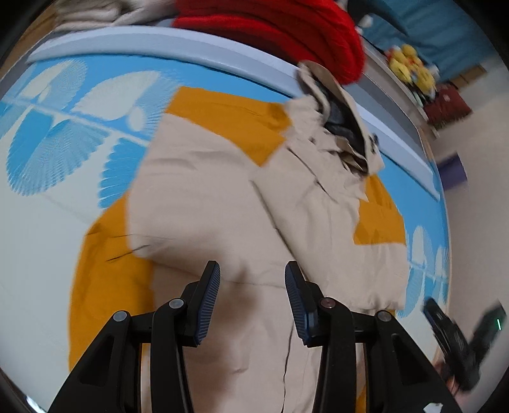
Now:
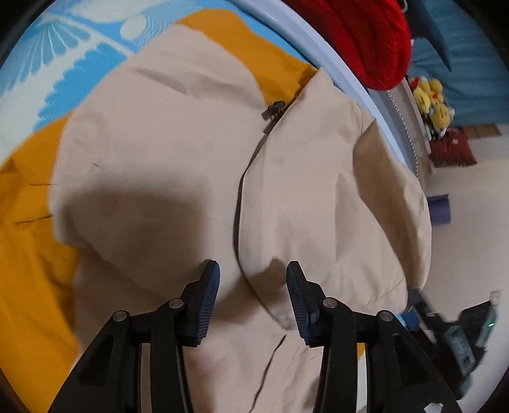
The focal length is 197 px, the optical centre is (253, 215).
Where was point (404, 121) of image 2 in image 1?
[392, 96]
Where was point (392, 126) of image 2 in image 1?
[379, 106]
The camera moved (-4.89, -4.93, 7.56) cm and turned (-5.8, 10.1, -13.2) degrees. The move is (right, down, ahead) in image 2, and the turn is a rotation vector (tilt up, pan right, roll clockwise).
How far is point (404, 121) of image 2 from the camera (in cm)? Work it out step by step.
Same point in image 1: (392, 96)
Lens distortion: too large to triangulate
Depth by eye ~ 79.6 cm
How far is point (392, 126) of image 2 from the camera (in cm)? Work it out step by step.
Same point in image 1: (379, 106)
Lens distortion: too large to triangulate
Depth by eye ~ 63.7 cm
